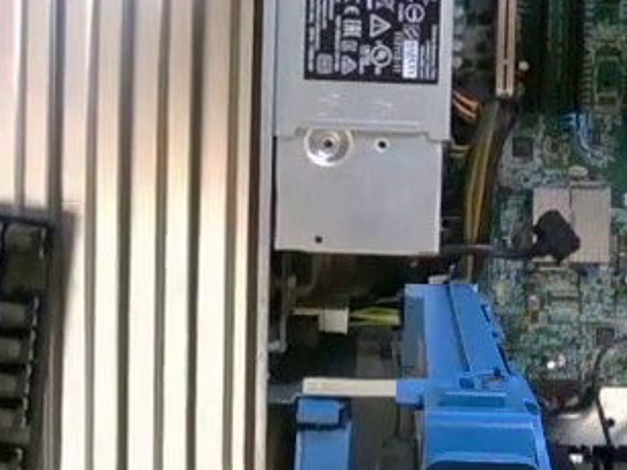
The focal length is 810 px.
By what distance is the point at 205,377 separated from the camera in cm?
48.6

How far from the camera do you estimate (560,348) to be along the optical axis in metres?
0.451

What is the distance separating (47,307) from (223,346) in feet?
0.331

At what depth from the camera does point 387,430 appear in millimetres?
324

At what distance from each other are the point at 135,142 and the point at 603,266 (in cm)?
28.0

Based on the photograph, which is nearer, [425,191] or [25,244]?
[425,191]

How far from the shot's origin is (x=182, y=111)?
0.479 metres

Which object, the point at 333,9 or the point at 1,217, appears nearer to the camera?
the point at 333,9

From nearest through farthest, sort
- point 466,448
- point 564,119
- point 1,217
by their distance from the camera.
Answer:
point 466,448 → point 564,119 → point 1,217

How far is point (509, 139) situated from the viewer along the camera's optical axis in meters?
0.447

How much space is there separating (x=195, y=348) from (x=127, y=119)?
13.9cm

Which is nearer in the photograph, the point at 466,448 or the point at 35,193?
the point at 466,448

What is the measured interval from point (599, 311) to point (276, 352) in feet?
0.704

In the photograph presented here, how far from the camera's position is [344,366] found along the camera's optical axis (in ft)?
1.106

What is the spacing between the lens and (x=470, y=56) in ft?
1.460

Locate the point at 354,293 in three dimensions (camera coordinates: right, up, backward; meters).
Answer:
(0.023, -0.032, -0.440)

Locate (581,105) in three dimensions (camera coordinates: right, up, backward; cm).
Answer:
(14.8, 7.2, -43.2)

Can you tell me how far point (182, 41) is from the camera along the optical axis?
1.567 ft

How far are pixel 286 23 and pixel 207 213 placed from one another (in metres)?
0.197

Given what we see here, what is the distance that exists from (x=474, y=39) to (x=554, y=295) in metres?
0.152

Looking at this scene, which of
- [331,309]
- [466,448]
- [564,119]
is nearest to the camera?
[466,448]

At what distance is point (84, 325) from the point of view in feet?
1.606

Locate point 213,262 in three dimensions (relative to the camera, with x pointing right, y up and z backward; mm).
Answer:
(-57, -16, -482)
